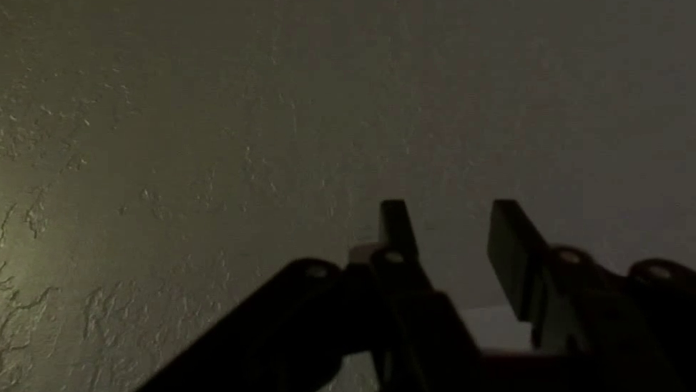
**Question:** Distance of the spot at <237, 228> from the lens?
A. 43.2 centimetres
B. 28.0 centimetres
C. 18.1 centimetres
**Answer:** B

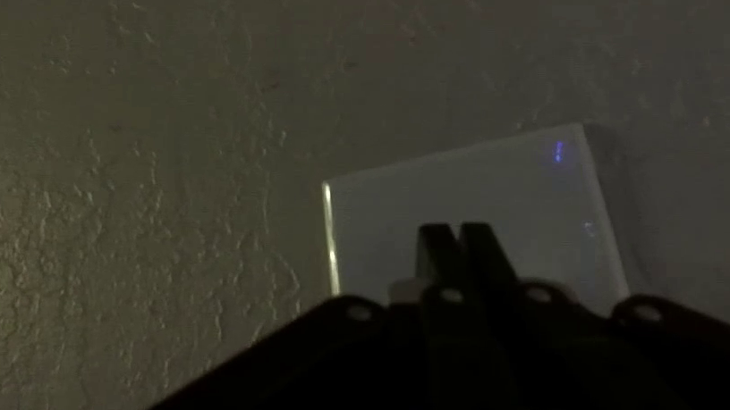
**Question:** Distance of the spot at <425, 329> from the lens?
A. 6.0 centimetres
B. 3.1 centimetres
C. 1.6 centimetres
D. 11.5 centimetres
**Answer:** D

